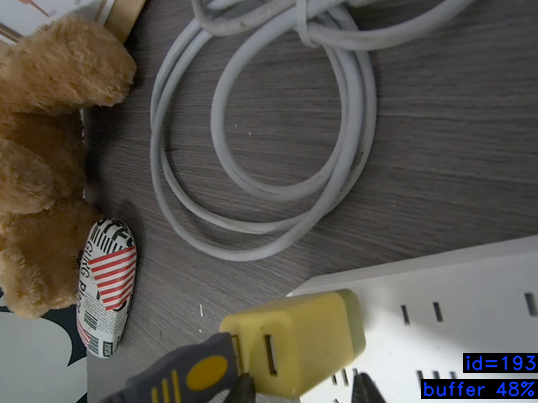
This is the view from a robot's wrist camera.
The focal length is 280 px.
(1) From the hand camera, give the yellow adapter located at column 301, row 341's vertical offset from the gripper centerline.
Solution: 0.6 inches up
